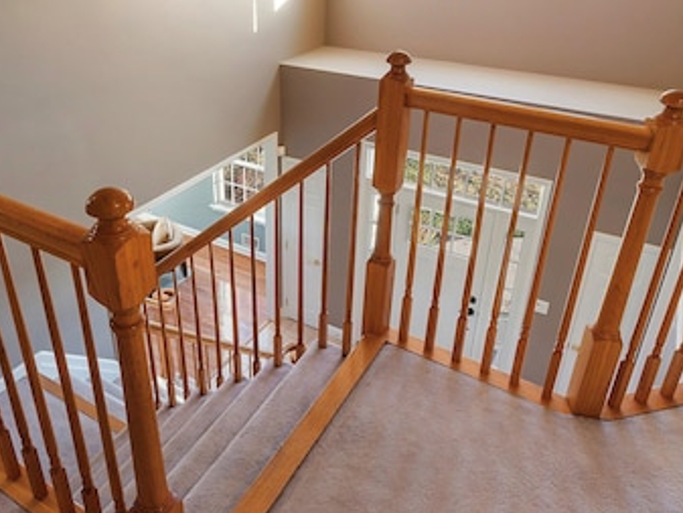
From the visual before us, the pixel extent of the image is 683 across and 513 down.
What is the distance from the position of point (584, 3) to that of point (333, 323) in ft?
12.2

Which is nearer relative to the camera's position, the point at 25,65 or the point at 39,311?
the point at 25,65

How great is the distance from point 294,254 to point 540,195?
259 centimetres

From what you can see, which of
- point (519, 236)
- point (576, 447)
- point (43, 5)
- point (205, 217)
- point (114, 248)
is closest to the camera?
point (114, 248)

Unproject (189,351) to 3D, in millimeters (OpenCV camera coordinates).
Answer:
(-1278, 771, 4967)

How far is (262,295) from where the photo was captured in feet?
22.4

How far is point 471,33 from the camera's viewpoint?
17.5 feet

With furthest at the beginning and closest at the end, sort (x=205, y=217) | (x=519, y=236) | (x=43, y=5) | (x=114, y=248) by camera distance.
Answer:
(x=205, y=217)
(x=519, y=236)
(x=43, y=5)
(x=114, y=248)

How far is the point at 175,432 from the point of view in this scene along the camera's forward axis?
2780mm

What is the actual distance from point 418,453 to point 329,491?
312 millimetres

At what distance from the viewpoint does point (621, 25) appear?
4.84 m

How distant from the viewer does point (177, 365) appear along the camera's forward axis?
4.74m

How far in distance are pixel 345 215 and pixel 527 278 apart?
1757 mm

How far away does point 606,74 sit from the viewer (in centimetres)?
507

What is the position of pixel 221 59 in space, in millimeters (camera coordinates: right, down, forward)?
(-982, -1607, 4636)

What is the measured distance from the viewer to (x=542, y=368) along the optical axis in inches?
227

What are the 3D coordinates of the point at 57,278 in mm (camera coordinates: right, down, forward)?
(-1966, 146, 4000)

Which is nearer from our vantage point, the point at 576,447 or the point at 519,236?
the point at 576,447

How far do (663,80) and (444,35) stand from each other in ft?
6.02

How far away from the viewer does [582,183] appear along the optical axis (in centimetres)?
479

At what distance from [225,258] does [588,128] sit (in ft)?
20.7

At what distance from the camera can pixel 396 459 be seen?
1.93 m

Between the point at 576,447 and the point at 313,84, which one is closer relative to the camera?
the point at 576,447
